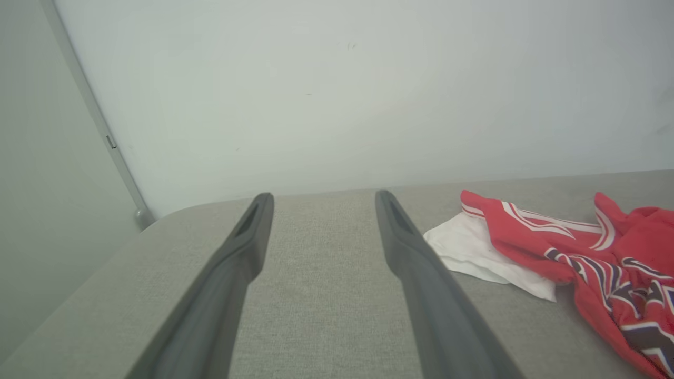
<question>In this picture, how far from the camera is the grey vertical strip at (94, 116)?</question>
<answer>It's about 0.618 m away.</answer>
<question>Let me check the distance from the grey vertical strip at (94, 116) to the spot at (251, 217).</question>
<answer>Roughly 0.795 m in a straight line.</answer>
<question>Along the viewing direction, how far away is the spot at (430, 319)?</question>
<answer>Depth: 0.061 m.</answer>
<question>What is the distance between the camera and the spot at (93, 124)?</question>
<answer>Roughly 0.614 m.</answer>
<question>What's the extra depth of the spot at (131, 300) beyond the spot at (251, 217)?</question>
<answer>The gap is 0.198 m.</answer>
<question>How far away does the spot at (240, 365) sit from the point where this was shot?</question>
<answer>About 0.212 m.</answer>
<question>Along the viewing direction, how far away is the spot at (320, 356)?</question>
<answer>That's 0.211 m.</answer>
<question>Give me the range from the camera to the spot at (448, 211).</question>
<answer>The camera is 0.380 m from the spot at (448, 211).</answer>
